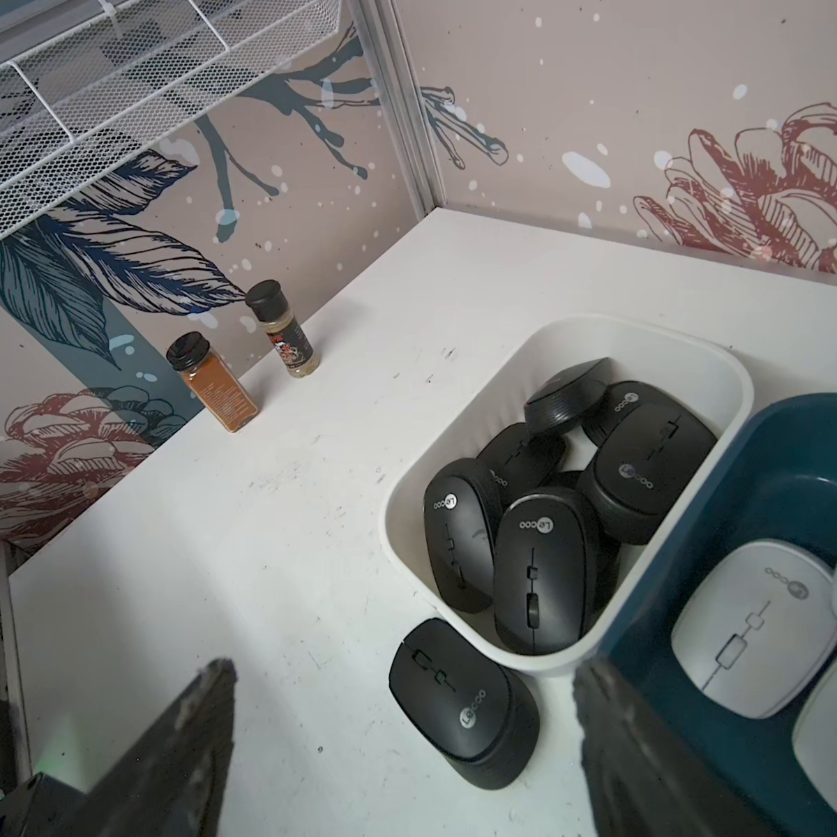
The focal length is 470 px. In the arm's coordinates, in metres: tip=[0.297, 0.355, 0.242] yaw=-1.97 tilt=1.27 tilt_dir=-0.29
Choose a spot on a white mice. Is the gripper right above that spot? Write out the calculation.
White mice: pixel (756, 632)
Spot straight below the gripper: (547, 828)
Error right in the image ≈ 0.124 m
Error up in the image ≈ 0.068 m
Image right, in the arm's axes = (cos(yaw), sin(yaw)) = (cos(-1.97), sin(-1.97)) = (-0.389, -0.921)
Image up, in the arm's axes = (-sin(yaw), cos(yaw)) = (0.921, -0.389)
Move = error right · image right + error up · image up = 0.124 · (-0.389, -0.921) + 0.068 · (0.921, -0.389) = (0.014, -0.141) m
Target = tip + move = (0.297, 0.355) + (0.014, -0.141) = (0.311, 0.214) m
Length of the move = √(0.014² + (-0.141)²) = 0.142 m
Lined up (within 0.02 m)? 0.142 ≥ 0.02, so no
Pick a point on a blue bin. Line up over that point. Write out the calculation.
Blue bin: pixel (822, 451)
Spot straight below the gripper: (547, 828)
Error right in the image ≈ 0.202 m
Error up in the image ≈ 0.158 m
Image right, in the arm's axes = (cos(yaw), sin(yaw)) = (cos(-1.97), sin(-1.97)) = (-0.389, -0.921)
Image up, in the arm's axes = (-sin(yaw), cos(yaw)) = (0.921, -0.389)
Move = error right · image right + error up · image up = 0.202 · (-0.389, -0.921) + 0.158 · (0.921, -0.389) = (0.067, -0.248) m
Target = tip + move = (0.297, 0.355) + (0.067, -0.248) = (0.364, 0.107) m
Length of the move = √(0.067² + (-0.248)²) = 0.257 m
Lined up before the move (within 0.02 m)? 0.257 ≥ 0.02, so no
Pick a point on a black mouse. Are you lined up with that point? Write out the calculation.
Black mouse: pixel (468, 704)
Spot straight below the gripper: (547, 828)
Error right in the image ≈ -0.031 m
Error up in the image ≈ 0.049 m
Image right, in the arm's axes = (cos(yaw), sin(yaw)) = (cos(-1.97), sin(-1.97)) = (-0.389, -0.921)
Image up, in the arm's axes = (-sin(yaw), cos(yaw)) = (0.921, -0.389)
Move = error right · image right + error up · image up = -0.031 · (-0.389, -0.921) + 0.049 · (0.921, -0.389) = (0.057, 0.009) m
Target = tip + move = (0.297, 0.355) + (0.057, 0.009) = (0.354, 0.364) m
Length of the move = √(0.057² + 0.009²) = 0.058 m
Lined up (within 0.02 m)? 0.058 ≥ 0.02, so no
